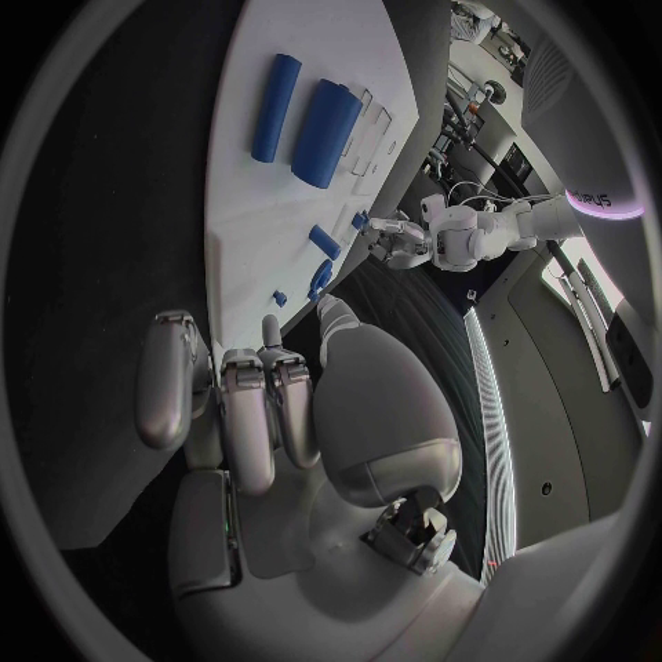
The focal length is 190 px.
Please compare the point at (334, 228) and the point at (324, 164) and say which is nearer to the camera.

The point at (324, 164).

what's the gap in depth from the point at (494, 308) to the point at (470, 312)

About 71.0 centimeters.

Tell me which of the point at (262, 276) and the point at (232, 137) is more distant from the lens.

The point at (262, 276).

